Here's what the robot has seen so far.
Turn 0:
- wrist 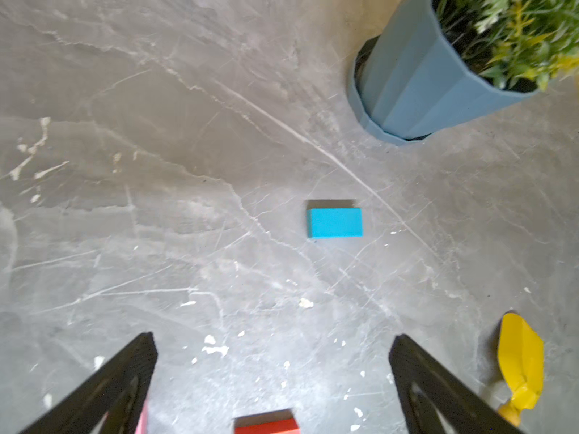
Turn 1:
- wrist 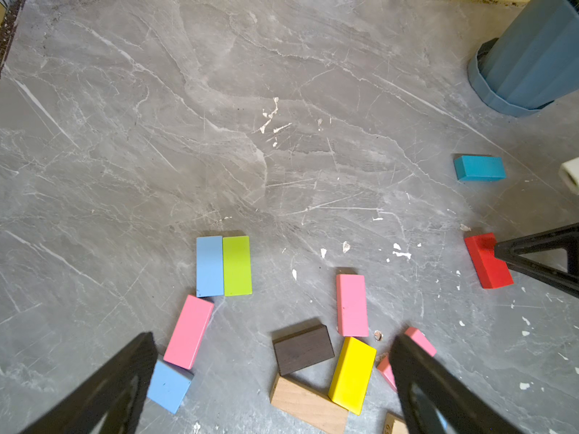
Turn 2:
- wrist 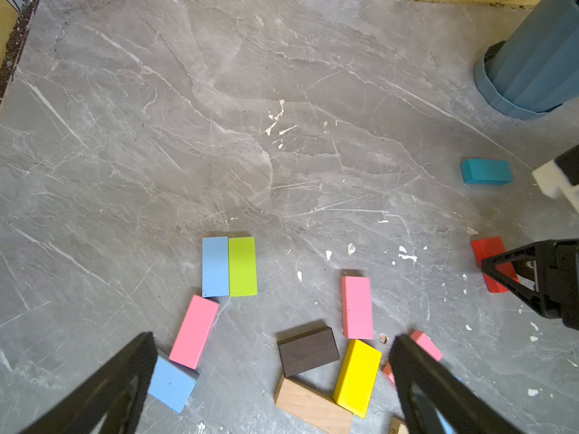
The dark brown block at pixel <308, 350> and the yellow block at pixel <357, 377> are 54 millimetres apart.
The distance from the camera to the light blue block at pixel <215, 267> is 262 millimetres.
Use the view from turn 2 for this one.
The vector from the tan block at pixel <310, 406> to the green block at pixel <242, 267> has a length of 144 millimetres.
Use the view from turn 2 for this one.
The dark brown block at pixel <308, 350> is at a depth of 258 millimetres.
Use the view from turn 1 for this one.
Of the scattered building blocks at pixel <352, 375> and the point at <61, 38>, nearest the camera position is the scattered building blocks at pixel <352, 375>.
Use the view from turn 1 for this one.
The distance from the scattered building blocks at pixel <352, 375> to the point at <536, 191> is 367 millimetres.
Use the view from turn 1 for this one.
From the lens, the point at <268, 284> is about 282 millimetres away.
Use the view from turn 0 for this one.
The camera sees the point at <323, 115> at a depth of 295 millimetres.
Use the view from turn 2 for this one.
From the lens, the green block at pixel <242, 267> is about 267 millimetres away.
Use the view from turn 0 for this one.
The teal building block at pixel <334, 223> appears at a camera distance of 267 millimetres.
